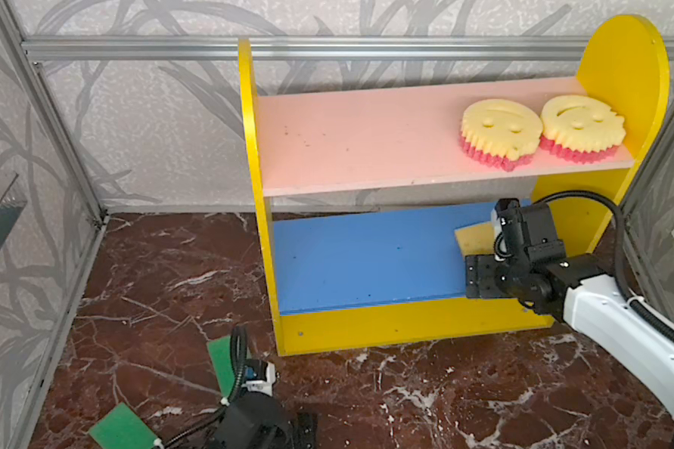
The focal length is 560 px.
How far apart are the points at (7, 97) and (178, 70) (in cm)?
29.3
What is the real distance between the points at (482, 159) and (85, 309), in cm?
79.7
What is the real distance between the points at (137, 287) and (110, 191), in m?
0.266
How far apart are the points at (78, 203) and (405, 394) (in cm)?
80.6
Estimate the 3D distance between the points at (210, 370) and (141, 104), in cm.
52.5
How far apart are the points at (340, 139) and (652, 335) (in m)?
0.441
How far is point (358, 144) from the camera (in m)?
0.749
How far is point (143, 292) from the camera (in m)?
1.100
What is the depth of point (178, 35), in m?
0.968
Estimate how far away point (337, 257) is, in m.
0.962
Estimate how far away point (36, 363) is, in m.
1.047
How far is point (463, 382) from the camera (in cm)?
97.2
